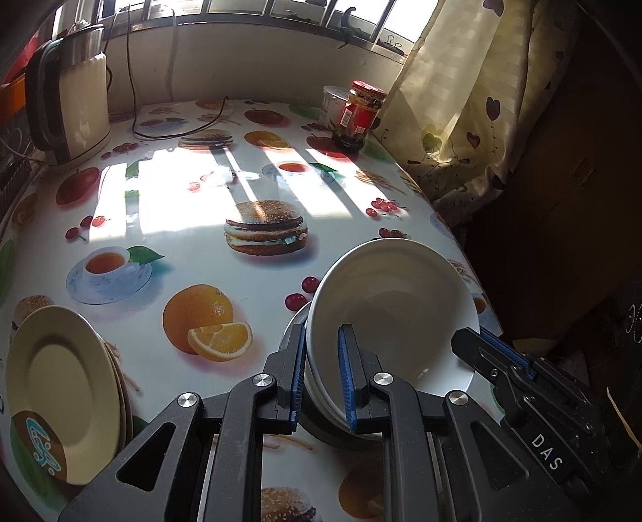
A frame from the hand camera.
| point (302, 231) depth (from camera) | 280 millimeters. |
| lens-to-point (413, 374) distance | 148 millimeters. |
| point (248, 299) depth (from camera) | 215 millimeters. |
